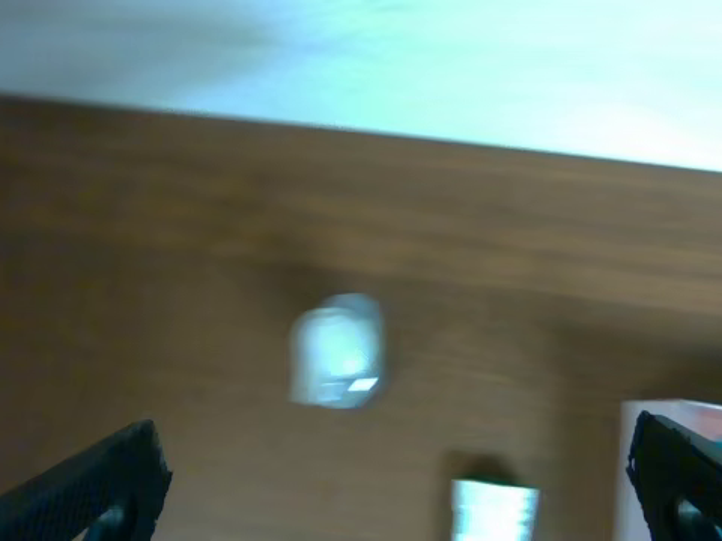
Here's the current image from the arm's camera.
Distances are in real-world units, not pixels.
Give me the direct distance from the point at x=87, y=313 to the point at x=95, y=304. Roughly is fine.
1 centimetre
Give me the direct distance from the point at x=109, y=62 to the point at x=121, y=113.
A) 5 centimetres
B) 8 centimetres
B
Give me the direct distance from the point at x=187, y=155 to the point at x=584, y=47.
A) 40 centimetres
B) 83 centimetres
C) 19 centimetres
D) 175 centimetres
A
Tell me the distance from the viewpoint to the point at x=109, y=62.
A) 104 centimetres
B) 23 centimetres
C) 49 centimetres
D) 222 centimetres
C
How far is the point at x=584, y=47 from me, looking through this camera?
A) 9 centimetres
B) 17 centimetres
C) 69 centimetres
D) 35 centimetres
D
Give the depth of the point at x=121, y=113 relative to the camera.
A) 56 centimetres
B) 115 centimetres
A
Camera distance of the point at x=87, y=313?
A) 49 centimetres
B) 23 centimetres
A
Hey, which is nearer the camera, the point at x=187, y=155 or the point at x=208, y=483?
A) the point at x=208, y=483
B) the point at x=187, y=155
A
